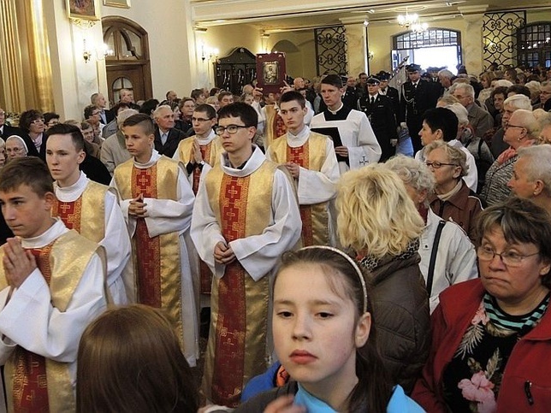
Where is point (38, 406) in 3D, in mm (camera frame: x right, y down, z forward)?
(-1097, 925, 3316)

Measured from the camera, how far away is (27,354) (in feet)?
10.7

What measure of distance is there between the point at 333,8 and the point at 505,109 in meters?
11.8

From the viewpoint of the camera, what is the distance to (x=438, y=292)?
3273 millimetres

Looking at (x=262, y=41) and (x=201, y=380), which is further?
(x=262, y=41)

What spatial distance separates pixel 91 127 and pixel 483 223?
788 centimetres

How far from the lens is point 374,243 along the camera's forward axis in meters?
2.55

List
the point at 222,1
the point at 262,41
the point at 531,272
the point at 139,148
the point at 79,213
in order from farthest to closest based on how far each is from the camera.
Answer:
the point at 262,41, the point at 222,1, the point at 139,148, the point at 79,213, the point at 531,272

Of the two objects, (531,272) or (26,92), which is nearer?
(531,272)

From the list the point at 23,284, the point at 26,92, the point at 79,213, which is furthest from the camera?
the point at 26,92

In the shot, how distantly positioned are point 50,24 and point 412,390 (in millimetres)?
12755

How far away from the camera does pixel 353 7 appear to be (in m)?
17.2

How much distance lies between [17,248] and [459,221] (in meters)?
2.39

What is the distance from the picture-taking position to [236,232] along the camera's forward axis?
4.87m

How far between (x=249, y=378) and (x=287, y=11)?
14334 mm

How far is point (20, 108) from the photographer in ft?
44.6

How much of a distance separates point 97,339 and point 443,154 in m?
2.80

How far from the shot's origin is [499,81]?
1004 centimetres

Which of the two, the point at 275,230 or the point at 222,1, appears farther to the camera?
the point at 222,1

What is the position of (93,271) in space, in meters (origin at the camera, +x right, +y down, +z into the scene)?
(-0.83, 0.30, 3.29)

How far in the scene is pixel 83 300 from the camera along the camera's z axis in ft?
10.5

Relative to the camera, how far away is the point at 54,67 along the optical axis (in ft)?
45.6

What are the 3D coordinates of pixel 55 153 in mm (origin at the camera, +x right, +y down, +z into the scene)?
(-1390, -335, 4528)
